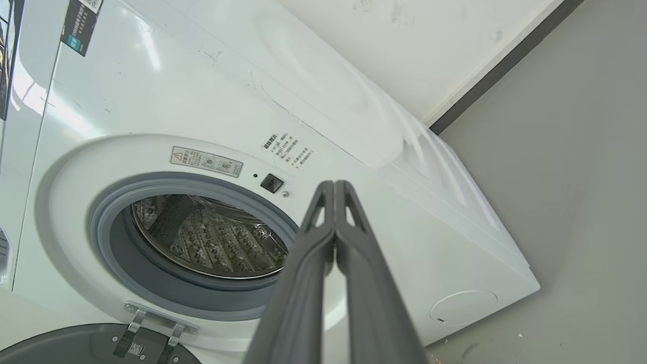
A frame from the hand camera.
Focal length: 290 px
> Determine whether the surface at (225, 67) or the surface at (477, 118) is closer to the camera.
surface at (225, 67)
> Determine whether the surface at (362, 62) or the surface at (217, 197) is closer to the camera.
surface at (217, 197)
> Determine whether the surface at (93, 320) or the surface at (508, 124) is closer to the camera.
surface at (93, 320)
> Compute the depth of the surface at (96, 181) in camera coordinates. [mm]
371
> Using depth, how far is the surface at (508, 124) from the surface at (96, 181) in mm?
866
